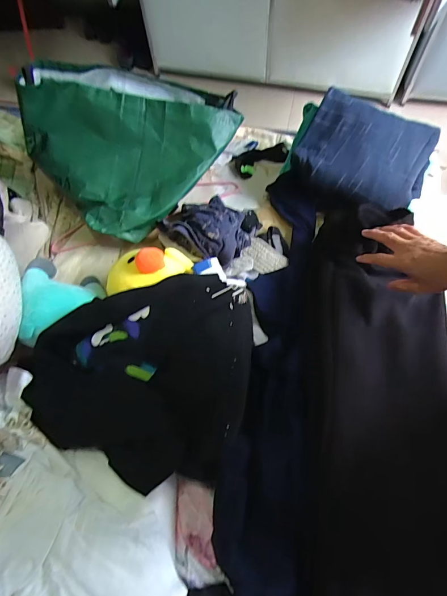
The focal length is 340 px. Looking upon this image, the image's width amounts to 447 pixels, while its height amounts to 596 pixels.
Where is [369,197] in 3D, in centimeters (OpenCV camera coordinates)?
(27.7, -19.0, 64.1)

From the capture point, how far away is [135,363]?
0.486m

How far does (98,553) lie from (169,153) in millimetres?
671

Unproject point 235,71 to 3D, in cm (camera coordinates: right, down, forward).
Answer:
(7.0, -130.3, 193.8)

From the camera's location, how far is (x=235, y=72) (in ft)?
6.412

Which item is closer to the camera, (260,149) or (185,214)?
(185,214)

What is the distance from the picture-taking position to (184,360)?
19.06 inches

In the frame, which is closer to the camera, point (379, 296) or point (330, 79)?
point (379, 296)

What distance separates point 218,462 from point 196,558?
13.4cm

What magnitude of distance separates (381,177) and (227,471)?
583 millimetres

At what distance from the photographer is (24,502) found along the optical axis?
0.417m

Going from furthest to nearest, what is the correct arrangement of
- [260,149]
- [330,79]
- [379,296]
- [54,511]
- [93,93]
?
1. [330,79]
2. [260,149]
3. [93,93]
4. [379,296]
5. [54,511]

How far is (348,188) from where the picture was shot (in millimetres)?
642

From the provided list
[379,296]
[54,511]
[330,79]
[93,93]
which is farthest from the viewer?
[330,79]

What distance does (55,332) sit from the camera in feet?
1.715

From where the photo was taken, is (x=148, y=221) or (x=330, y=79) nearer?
(x=148, y=221)

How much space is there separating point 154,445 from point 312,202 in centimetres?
54.0

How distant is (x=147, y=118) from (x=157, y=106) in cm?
2.9

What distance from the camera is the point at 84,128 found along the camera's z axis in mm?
681

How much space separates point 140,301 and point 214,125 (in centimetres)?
40.7

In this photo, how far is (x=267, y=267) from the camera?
2.200 ft

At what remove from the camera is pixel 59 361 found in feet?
1.729

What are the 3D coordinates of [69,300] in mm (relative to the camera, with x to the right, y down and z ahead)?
(-249, 4, 545)
